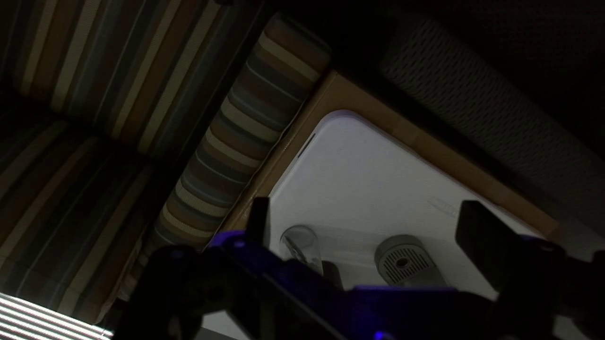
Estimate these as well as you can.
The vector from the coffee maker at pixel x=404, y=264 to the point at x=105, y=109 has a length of 0.774 meters.
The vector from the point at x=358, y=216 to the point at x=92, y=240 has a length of 0.542 meters.
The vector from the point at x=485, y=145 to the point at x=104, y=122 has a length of 0.858 meters.
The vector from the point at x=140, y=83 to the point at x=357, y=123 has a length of 0.530 meters.
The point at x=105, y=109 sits 0.836 meters from the camera.
